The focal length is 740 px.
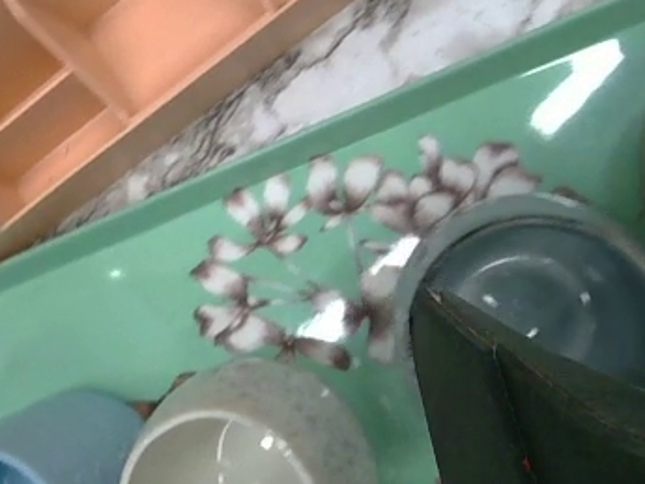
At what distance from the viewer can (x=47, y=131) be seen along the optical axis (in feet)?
1.096

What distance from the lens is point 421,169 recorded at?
328mm

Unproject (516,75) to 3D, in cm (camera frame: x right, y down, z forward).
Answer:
(8.1, -7.1, 32.0)

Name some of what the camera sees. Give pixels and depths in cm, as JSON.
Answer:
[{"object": "green floral tray", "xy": [488, 126], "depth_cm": 32.2}]

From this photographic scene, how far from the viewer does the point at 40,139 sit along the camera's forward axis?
337 mm

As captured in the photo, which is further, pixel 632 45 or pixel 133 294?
pixel 133 294

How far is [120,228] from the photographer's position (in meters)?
0.350

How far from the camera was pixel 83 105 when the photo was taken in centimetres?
33.2

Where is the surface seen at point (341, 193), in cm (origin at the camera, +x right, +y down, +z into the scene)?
(0.8, -2.2, 33.5)

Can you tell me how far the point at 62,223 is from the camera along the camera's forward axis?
36.8cm

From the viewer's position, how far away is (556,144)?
12.48 inches

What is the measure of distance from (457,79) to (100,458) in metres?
0.220

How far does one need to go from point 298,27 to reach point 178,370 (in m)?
0.171

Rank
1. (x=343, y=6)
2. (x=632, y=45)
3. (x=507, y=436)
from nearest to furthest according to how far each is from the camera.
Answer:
1. (x=507, y=436)
2. (x=632, y=45)
3. (x=343, y=6)

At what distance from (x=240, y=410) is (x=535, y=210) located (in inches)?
4.67

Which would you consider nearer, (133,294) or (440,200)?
(440,200)

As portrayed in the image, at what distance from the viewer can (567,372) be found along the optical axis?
0.103 m

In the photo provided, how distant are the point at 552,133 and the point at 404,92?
6.3 centimetres
